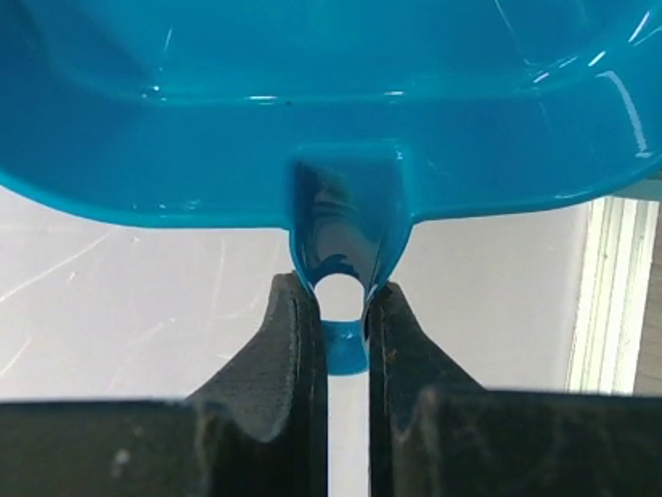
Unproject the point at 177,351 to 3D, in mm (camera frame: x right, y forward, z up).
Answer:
(-67, 283, -45)

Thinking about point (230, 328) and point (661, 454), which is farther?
point (230, 328)

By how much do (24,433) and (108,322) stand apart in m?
0.24

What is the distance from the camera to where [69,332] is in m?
0.25

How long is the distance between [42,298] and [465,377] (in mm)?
200

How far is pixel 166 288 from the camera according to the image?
0.896ft

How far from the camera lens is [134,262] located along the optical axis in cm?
26.1

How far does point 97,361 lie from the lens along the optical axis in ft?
0.86

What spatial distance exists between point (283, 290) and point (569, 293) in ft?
1.28

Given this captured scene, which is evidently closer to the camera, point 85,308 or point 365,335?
point 365,335

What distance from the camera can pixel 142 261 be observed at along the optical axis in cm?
26.4

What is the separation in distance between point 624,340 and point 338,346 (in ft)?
1.29

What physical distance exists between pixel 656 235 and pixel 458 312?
5.95 inches

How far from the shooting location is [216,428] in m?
0.04

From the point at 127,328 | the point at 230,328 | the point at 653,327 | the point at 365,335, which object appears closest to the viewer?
the point at 365,335

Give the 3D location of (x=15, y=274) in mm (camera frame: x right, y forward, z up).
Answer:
(-114, 234, -9)

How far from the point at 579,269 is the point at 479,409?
466mm

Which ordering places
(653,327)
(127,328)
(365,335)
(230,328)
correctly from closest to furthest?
(365,335)
(127,328)
(230,328)
(653,327)

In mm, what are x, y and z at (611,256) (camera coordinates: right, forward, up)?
(202, 445, -6)

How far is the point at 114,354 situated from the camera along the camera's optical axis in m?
0.27

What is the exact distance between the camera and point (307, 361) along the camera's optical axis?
94 millimetres

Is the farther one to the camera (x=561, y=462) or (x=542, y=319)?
(x=542, y=319)

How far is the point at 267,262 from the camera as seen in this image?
30.1 centimetres
